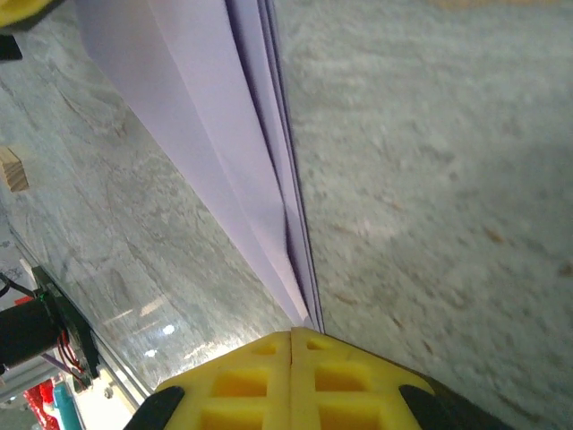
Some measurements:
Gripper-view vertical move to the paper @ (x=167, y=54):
Up.
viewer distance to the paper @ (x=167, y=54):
100 mm.
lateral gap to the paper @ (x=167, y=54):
35 mm to the left.
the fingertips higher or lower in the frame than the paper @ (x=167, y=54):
Lower.
